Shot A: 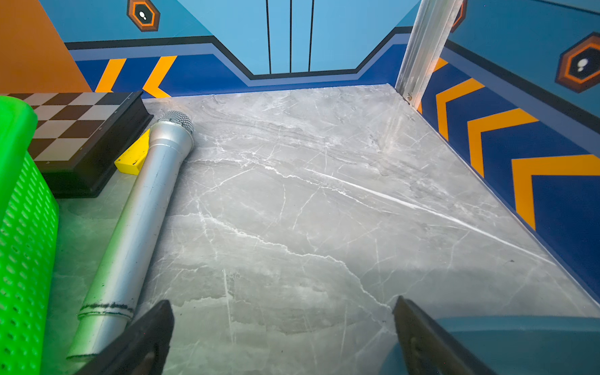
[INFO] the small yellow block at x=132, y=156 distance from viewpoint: 25.2 centimeters
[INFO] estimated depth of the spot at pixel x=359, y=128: 33.3 centimeters
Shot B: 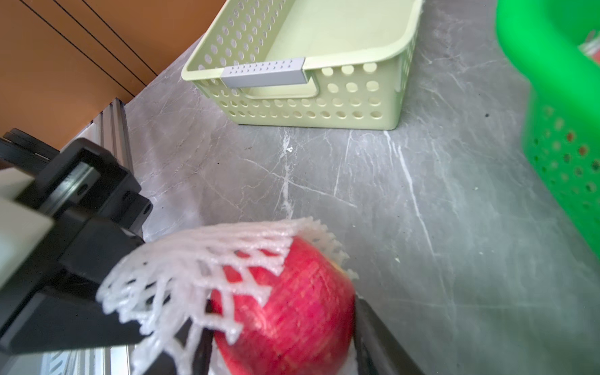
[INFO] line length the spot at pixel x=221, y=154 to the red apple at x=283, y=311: 23.0 centimeters
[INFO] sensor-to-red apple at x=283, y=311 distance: 7.6 centimeters
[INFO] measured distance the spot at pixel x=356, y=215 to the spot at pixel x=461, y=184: 7.4 centimeters
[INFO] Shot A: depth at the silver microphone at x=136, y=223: 17.9 centimeters
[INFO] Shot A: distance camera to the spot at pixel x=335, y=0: 35.8 centimeters
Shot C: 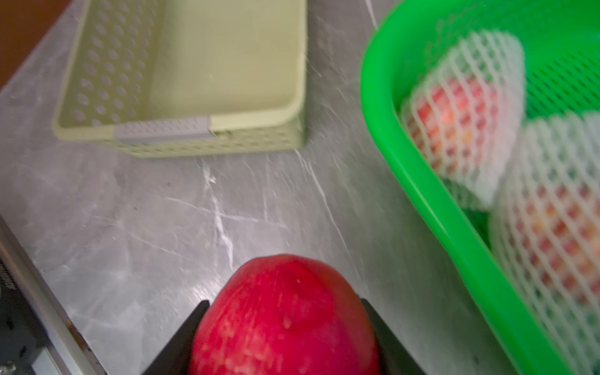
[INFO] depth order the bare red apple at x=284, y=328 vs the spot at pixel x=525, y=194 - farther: The spot at pixel x=525, y=194
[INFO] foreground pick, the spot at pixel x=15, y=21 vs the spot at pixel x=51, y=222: The spot at pixel x=51, y=222
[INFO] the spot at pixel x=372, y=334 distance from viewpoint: 7.0 centimeters
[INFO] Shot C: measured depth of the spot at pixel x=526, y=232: 13.6 centimeters
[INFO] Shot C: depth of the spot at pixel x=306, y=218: 20.9 centimeters
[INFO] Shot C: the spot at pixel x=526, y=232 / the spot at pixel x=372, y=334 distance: 12.5 centimeters
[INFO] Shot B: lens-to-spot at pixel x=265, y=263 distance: 8.2 centimeters
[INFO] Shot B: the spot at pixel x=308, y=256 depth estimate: 8.7 centimeters
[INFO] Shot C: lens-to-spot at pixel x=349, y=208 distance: 20.6 centimeters
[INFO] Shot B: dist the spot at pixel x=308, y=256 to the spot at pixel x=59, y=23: 62.0 centimeters
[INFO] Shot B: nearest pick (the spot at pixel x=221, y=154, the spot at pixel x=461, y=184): The spot at pixel x=461, y=184
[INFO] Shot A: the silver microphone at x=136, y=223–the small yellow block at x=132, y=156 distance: 11.3 centimeters
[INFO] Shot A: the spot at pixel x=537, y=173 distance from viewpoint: 27.7 centimeters
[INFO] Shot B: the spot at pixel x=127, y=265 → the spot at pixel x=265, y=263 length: 6.3 centimeters
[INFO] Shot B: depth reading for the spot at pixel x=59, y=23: 38.3 centimeters
